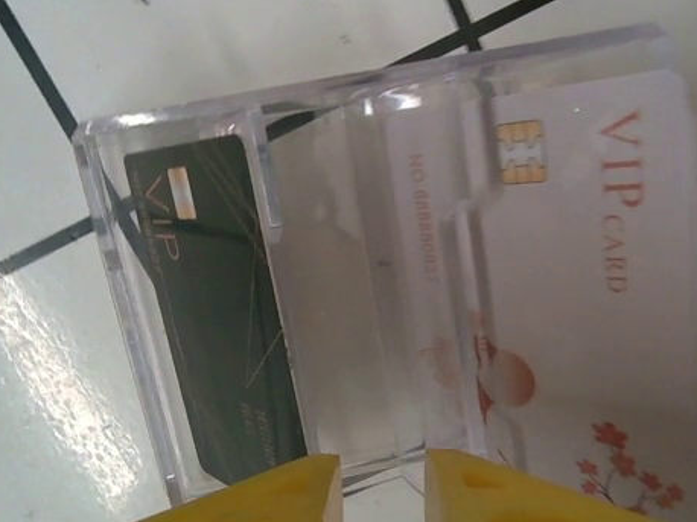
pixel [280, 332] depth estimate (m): 0.118
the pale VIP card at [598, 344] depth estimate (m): 0.108
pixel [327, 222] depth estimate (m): 0.158
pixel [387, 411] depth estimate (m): 0.170
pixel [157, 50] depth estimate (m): 0.148
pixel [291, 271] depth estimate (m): 0.160
